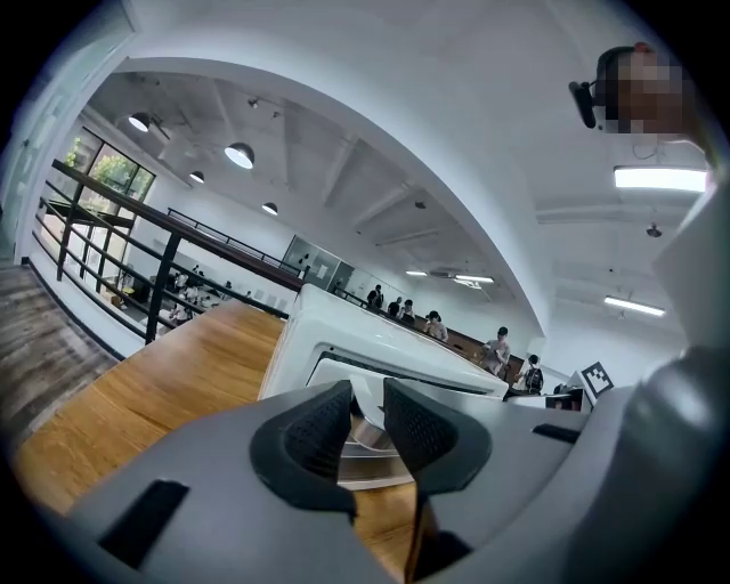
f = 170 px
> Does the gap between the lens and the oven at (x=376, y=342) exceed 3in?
yes
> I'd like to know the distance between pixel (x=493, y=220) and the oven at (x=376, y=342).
2162mm
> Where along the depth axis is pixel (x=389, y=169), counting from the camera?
2906mm
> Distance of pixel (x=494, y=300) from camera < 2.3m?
no
